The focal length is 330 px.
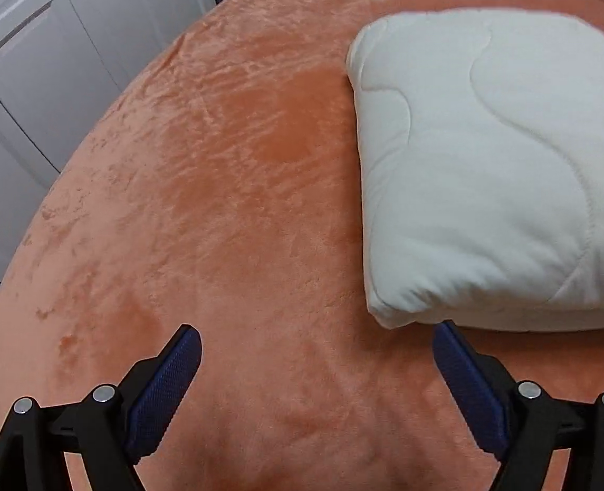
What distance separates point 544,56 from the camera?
0.14 metres

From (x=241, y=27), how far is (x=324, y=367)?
0.54 meters

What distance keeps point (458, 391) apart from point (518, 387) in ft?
0.08

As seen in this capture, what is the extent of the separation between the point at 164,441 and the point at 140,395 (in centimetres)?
13.0

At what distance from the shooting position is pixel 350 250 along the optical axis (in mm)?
220

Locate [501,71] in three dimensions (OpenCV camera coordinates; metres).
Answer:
(0.116, -0.101, 0.143)

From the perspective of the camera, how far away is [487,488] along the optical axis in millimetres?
123

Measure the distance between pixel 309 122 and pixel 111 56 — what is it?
108.7 centimetres

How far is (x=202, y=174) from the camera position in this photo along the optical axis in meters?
0.28

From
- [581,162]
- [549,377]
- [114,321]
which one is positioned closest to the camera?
[581,162]

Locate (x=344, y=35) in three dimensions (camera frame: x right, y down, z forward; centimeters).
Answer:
(5.7, -29.3, 38.5)

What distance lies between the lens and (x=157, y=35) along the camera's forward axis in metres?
1.08

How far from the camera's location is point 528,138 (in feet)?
0.40

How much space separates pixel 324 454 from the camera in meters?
0.15

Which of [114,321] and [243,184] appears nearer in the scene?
[114,321]

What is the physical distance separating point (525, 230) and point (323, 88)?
10.75 inches

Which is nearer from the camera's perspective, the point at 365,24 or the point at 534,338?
the point at 534,338

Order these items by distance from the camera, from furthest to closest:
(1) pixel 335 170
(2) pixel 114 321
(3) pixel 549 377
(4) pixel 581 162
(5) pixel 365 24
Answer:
(5) pixel 365 24 → (1) pixel 335 170 → (2) pixel 114 321 → (3) pixel 549 377 → (4) pixel 581 162

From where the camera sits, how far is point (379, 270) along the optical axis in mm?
144

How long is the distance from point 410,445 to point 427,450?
0.035 feet

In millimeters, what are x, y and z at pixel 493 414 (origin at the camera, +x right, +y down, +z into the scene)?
(49, 45, 66)

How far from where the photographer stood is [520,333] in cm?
16.6

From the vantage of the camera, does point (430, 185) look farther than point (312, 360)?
No
